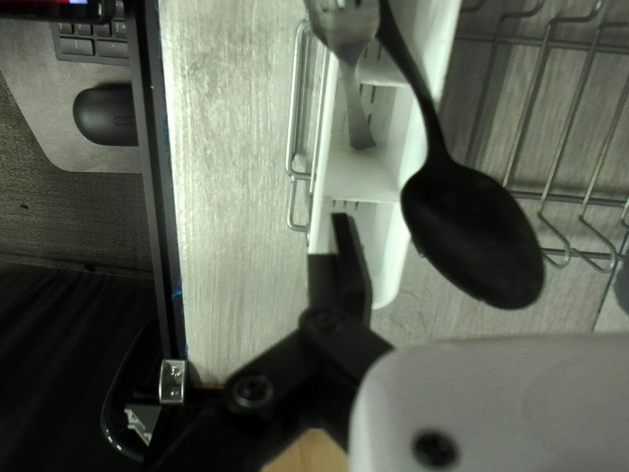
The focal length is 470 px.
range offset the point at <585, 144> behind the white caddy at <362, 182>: 0.074 meters
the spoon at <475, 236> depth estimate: 0.150 meters
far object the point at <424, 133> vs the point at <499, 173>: The point at <499, 173>
